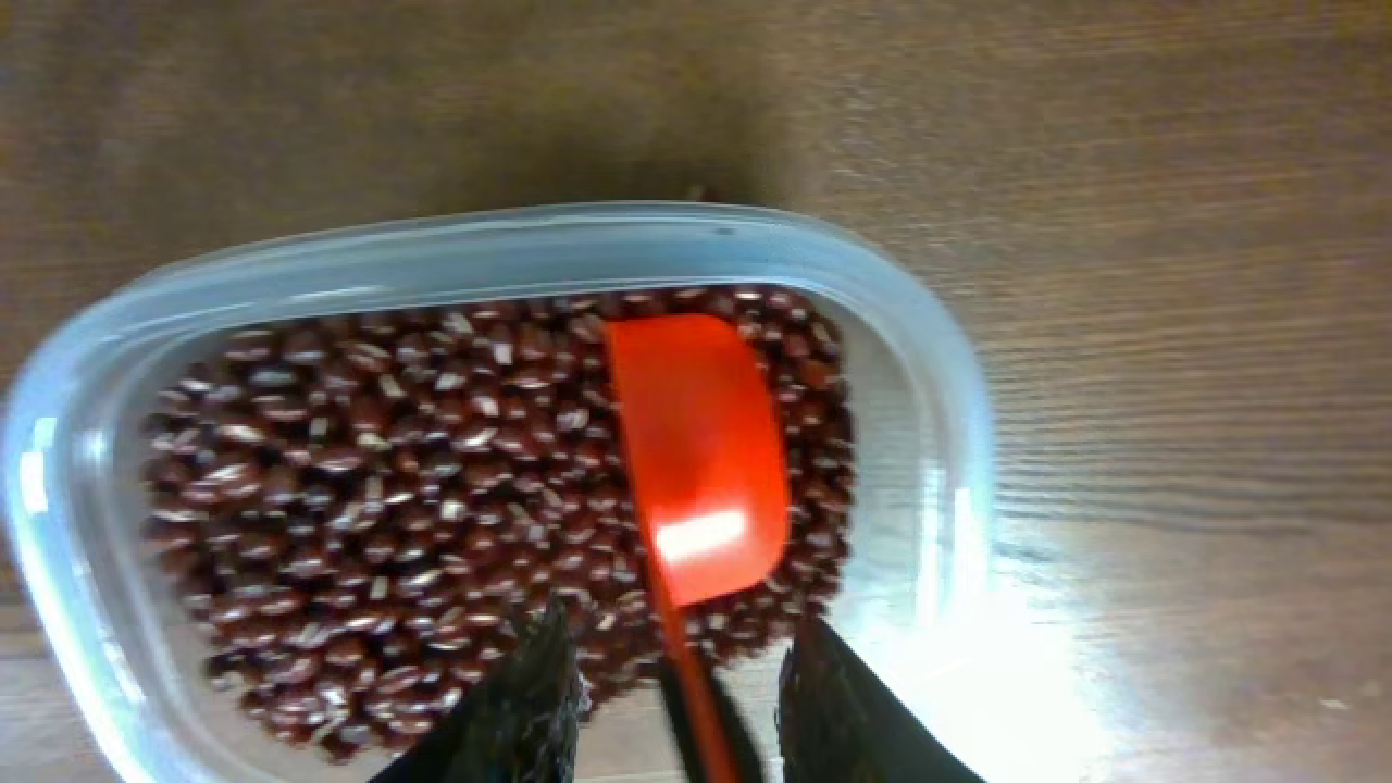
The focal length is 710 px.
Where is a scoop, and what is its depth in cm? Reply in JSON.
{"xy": [703, 444], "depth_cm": 13.4}
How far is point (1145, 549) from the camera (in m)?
0.206
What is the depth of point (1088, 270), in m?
0.182
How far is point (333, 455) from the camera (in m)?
0.127
